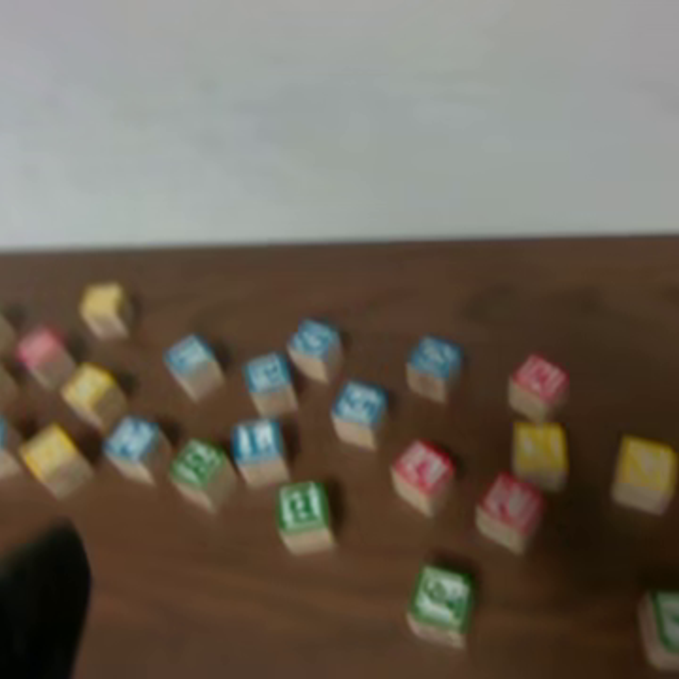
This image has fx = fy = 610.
> What is the remaining forward travel for the fingers to reach the wooden block at (645, 470)?
(A) 240 millimeters (B) 146 millimeters (C) 89 millimeters
A
> Which direction and how far sideways to align the fingertips with the wooden block at (645, 470)?
(A) 163 millimeters left (B) 163 millimeters right
B
